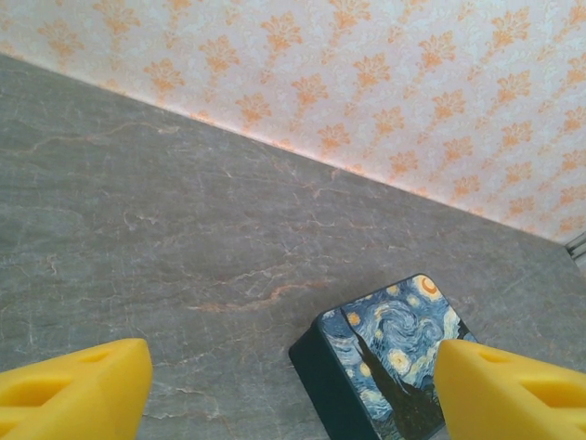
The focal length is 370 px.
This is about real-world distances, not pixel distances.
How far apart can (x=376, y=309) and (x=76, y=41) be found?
21.20 inches

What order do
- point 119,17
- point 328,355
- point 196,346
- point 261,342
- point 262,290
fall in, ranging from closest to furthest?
point 328,355 < point 196,346 < point 261,342 < point 262,290 < point 119,17

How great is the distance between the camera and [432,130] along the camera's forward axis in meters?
0.618

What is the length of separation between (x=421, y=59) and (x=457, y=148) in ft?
0.613

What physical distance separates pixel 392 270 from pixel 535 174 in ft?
1.278

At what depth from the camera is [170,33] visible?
0.504 m

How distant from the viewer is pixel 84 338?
311 millimetres

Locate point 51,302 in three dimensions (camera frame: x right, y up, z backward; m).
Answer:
(-0.215, -0.073, -0.319)

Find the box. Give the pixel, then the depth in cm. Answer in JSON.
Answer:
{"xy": [395, 369], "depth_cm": 32.5}

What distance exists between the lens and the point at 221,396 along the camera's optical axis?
325 millimetres

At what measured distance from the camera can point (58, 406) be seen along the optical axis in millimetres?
60

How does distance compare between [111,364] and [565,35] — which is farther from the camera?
[565,35]

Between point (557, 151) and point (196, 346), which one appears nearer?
point (196, 346)

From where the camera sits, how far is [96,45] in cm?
51.3

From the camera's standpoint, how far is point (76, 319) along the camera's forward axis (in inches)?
12.53

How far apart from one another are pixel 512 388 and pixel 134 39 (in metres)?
0.588

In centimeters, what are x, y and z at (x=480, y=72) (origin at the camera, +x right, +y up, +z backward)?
(28.1, 22.0, -54.7)

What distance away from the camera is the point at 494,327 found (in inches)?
20.86
